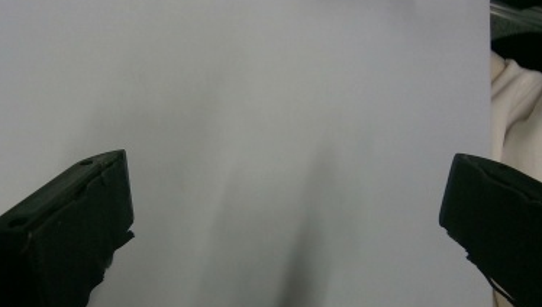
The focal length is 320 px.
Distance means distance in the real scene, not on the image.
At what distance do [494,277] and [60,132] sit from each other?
0.18m

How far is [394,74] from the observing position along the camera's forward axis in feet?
0.62

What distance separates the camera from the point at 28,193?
138mm

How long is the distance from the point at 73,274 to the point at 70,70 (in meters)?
0.14

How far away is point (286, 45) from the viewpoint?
0.19m

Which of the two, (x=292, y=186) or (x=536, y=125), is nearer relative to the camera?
(x=292, y=186)

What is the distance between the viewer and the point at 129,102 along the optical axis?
0.525ft

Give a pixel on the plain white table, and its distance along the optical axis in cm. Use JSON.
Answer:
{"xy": [276, 87], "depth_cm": 17.5}

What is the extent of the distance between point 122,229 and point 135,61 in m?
0.12

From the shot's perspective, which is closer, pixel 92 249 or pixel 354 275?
pixel 92 249

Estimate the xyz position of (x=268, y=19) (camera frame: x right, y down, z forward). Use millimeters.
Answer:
(-1, -82, 192)

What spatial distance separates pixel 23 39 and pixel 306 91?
0.517 ft

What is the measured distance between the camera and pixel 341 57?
189mm

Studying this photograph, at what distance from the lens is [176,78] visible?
169mm

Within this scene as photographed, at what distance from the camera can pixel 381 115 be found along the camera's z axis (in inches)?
7.05

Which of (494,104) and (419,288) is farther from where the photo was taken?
(494,104)

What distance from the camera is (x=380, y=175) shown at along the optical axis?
0.17 meters

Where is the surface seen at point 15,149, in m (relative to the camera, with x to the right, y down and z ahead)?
(-0.122, -0.002, 0.143)
